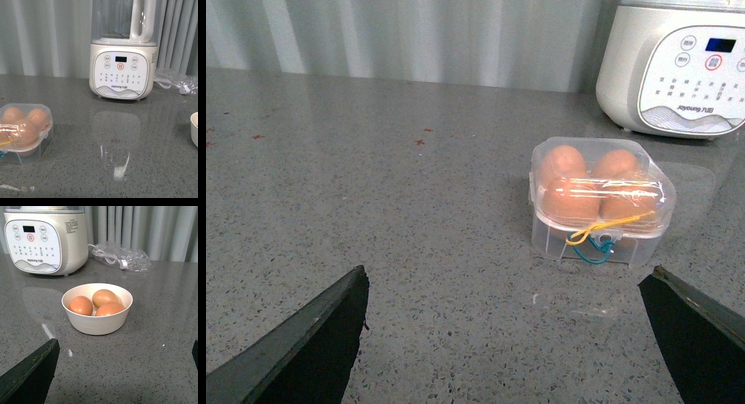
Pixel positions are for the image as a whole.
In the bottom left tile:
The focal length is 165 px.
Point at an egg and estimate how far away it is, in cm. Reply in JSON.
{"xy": [80, 305], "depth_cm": 27.5}
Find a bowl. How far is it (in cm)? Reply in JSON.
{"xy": [96, 318], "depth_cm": 23.3}
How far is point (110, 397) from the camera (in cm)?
18.1
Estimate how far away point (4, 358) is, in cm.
22.5
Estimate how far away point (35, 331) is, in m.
0.278
